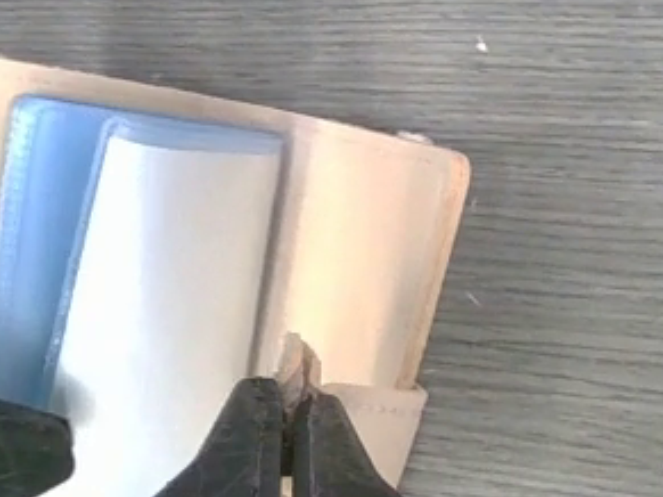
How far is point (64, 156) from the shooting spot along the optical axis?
180 mm

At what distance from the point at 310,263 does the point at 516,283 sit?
0.049 m

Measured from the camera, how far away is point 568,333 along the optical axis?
22.0 cm

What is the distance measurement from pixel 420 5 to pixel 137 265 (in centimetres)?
8.8

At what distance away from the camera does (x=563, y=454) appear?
22.3cm

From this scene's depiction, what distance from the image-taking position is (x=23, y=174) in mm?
181

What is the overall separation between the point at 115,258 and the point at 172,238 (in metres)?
0.011

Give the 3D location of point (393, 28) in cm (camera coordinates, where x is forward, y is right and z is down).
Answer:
(22.5, 1.4, -4.9)

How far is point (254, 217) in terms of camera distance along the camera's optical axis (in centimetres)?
19.6

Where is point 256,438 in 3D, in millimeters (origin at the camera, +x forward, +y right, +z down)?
(120, -9, 24)

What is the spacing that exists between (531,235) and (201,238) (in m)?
0.076

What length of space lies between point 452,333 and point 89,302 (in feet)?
0.278

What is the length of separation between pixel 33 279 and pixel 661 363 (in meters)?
0.134

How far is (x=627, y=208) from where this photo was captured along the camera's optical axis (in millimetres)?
215

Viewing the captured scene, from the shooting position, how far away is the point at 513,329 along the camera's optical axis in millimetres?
223

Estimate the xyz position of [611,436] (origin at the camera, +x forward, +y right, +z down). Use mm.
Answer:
(220, 63, 42)

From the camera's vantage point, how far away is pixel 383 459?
22.4 cm

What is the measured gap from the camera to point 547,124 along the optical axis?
0.716 feet
